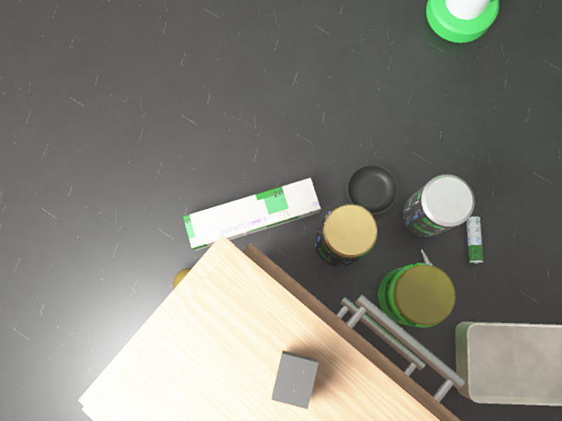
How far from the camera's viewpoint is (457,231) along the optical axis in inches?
32.46

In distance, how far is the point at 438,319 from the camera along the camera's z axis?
2.265 ft

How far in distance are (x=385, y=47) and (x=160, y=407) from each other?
0.633 meters

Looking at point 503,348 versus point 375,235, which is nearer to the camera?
point 375,235

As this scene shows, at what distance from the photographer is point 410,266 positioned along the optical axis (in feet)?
2.358

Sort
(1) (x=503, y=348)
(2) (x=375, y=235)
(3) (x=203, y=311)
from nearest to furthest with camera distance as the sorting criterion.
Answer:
(3) (x=203, y=311)
(2) (x=375, y=235)
(1) (x=503, y=348)

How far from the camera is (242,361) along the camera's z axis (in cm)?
47.8

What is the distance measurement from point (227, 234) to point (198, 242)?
0.139 feet

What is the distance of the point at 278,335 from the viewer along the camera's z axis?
48.1 centimetres

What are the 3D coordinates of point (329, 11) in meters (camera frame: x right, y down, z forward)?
(0.076, -0.311, 0.882)

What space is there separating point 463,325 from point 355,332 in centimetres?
33.9

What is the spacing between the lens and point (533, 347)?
795mm

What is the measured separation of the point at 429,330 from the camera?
2.631 ft

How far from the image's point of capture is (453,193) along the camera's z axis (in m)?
0.710

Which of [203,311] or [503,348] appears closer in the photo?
[203,311]

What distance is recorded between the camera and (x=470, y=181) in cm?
83.7

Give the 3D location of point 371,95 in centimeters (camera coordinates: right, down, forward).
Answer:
(13.7, -17.4, 85.9)

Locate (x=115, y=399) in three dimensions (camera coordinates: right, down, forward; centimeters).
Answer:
(-13.9, 15.9, 47.3)

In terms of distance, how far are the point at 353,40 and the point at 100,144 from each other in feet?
1.369

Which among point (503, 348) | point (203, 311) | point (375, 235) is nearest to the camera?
point (203, 311)

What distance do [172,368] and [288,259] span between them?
362 millimetres

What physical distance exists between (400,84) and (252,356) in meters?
0.536
